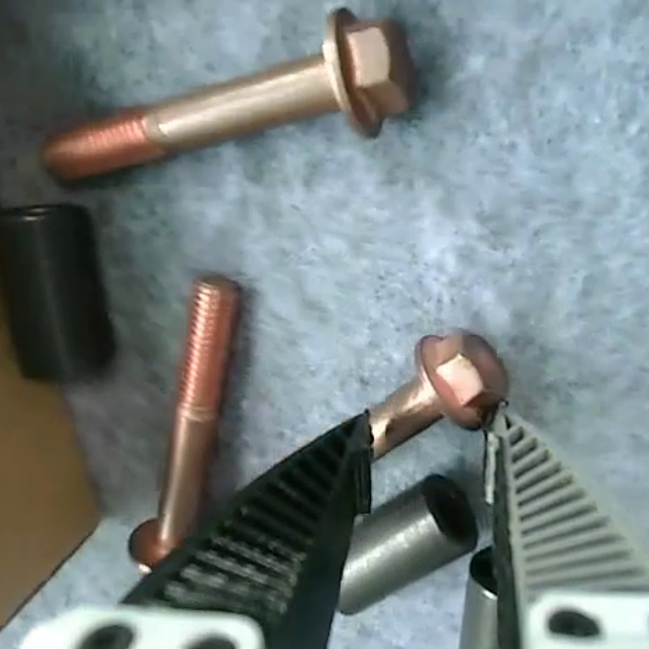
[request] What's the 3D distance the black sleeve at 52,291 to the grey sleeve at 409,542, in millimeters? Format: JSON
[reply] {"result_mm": 89}
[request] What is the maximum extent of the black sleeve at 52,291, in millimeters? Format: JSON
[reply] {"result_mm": 37}
